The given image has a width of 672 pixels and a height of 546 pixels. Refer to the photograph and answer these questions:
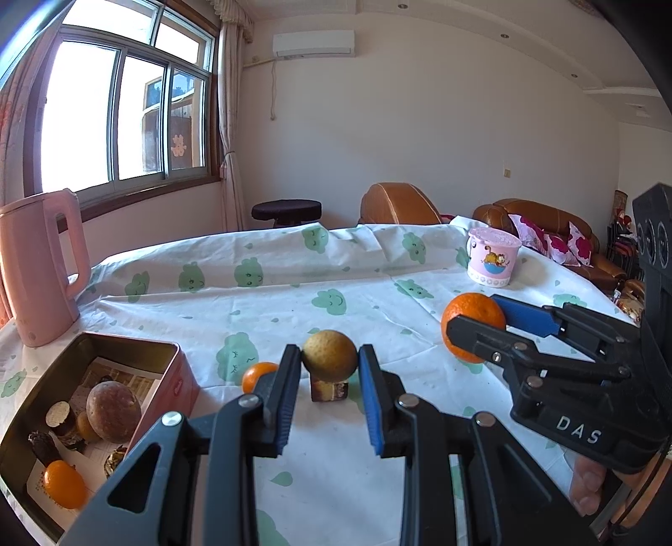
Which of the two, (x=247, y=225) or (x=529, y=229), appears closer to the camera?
(x=529, y=229)

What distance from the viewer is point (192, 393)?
7.09 inches

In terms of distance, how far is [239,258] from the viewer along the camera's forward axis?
0.38m

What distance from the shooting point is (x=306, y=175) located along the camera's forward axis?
2313mm

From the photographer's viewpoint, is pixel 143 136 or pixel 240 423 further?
pixel 143 136

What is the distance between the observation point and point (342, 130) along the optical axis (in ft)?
6.90

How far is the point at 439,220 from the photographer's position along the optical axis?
1.24 m

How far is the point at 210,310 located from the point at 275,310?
3.41 inches

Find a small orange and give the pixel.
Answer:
[251,376]

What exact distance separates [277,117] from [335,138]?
0.61 meters

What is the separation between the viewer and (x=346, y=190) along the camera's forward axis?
2363 mm

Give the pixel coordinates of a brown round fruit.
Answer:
[112,412]

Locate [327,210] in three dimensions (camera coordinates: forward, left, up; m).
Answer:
(2.455, 0.010, 0.757)

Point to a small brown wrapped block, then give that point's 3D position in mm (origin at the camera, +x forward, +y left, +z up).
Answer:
(330, 391), at (179, -1, -76)

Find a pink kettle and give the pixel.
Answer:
[40, 269]

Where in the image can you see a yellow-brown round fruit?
(330, 355)

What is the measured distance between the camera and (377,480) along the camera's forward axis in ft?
0.42

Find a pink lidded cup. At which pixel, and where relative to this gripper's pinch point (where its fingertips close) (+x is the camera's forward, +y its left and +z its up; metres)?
[492,256], offset (0.229, -0.271, 0.085)

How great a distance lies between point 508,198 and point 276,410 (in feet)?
10.22

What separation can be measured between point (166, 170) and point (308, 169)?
133.4cm

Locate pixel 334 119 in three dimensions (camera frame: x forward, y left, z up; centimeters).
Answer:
(205.8, -5.5, 159.0)

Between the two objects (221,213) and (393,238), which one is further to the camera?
(221,213)

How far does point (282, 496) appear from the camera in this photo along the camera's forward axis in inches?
4.64
